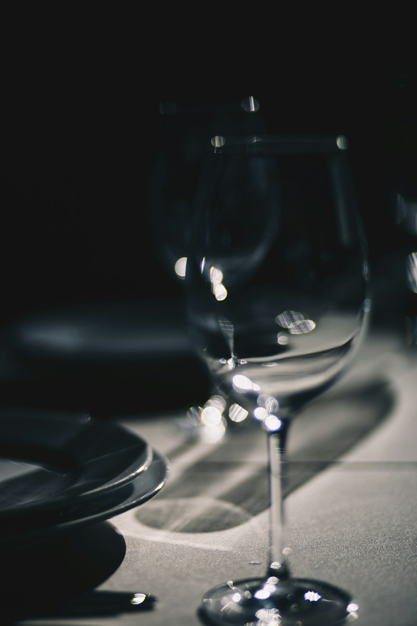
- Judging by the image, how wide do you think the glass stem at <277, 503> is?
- About 0.3 in.
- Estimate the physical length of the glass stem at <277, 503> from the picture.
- About 3.0 in.
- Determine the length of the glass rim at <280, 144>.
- About 2.7 in.
